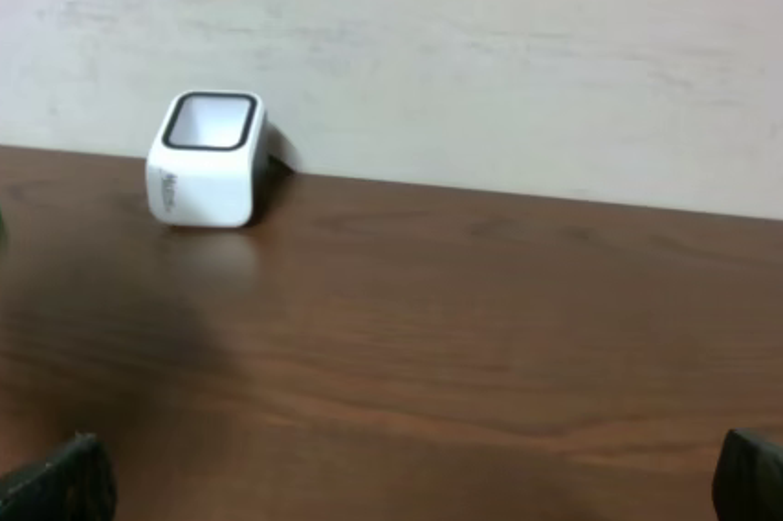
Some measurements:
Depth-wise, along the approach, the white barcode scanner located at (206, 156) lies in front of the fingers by 15.9 inches.
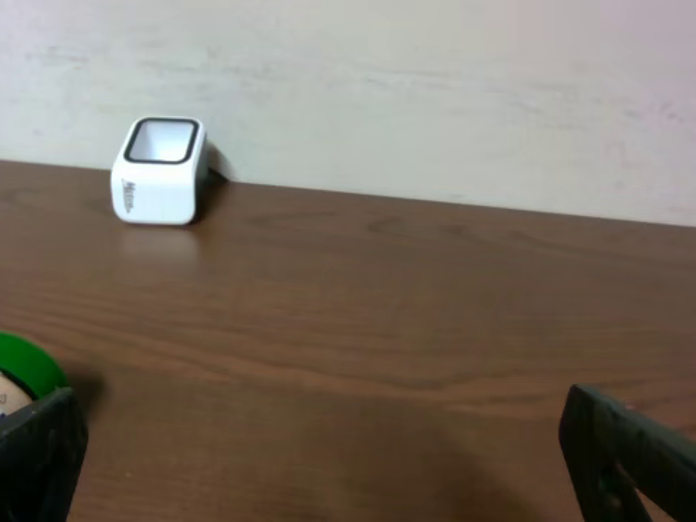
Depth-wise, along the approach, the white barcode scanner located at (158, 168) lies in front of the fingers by 15.9 inches.
